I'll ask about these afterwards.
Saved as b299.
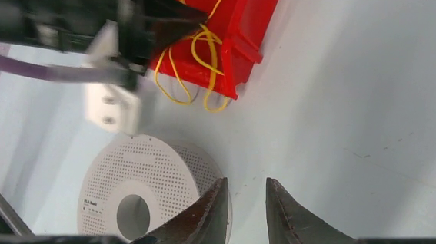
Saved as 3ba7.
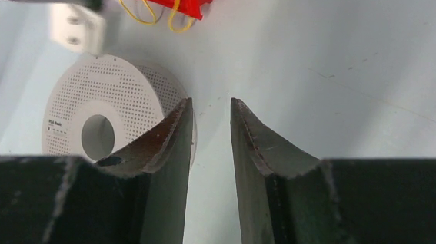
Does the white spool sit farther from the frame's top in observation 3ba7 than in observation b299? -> No
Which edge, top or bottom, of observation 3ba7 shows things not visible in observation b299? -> Bottom
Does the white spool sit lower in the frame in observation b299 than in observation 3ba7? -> Yes
